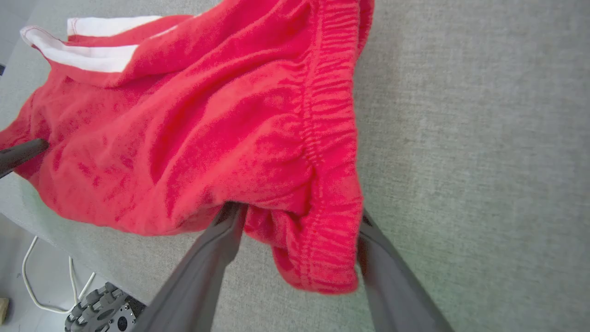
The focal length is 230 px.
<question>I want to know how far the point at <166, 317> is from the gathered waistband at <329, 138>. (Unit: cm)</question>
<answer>Looks like 7.1 centimetres.</answer>
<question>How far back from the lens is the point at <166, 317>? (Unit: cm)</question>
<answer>5.5 centimetres.</answer>
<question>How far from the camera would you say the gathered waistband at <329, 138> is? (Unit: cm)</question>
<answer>I'd say 8.4 centimetres.</answer>
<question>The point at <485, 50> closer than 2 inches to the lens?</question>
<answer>Nope.</answer>
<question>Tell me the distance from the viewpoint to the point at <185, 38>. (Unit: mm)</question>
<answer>That's 120 millimetres.</answer>
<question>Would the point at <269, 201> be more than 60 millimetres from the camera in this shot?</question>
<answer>Yep.</answer>
